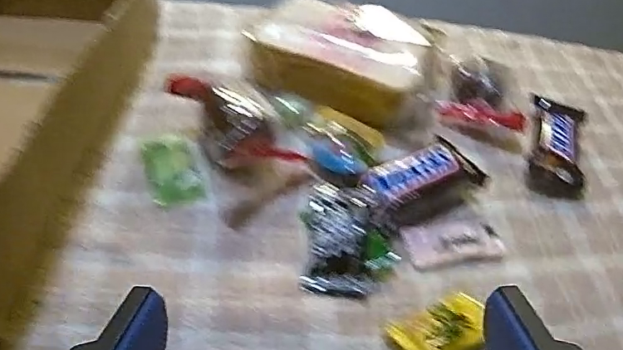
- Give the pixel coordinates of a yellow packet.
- (439, 331)
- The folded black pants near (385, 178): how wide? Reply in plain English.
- I don't see any folded black pants in this image.
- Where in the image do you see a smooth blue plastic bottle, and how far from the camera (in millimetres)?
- I'd need a view that shows the smooth blue plastic bottle, and this one doesn't.
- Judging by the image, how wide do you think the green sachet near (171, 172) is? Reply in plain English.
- Looks like 26 millimetres.
